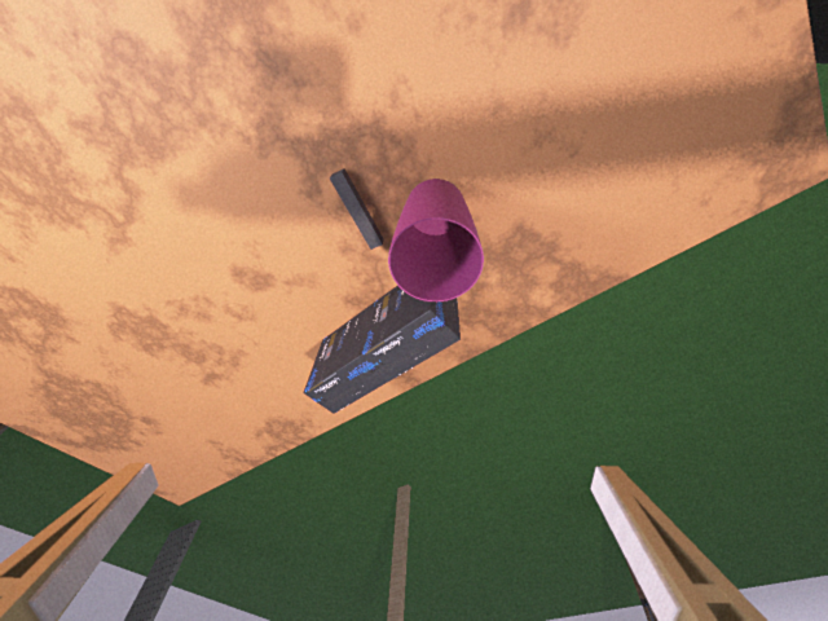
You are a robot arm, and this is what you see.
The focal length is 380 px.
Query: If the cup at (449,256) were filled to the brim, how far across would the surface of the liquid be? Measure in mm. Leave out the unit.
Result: 68
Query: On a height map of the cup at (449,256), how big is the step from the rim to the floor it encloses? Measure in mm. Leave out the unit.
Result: 104
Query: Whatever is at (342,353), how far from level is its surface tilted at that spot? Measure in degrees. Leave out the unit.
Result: 90
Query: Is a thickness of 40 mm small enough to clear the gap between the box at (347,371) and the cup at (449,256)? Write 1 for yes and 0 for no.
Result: 0
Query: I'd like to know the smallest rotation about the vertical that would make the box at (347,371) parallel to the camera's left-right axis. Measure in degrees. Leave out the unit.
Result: 41
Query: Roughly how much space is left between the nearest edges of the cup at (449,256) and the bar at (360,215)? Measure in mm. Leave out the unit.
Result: 32
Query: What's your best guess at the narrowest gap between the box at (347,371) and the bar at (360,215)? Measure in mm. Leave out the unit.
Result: 50
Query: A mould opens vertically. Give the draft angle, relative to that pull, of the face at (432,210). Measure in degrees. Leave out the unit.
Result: 2
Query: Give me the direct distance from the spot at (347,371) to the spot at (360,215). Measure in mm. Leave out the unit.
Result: 154
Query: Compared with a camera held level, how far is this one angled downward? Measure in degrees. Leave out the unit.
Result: 53
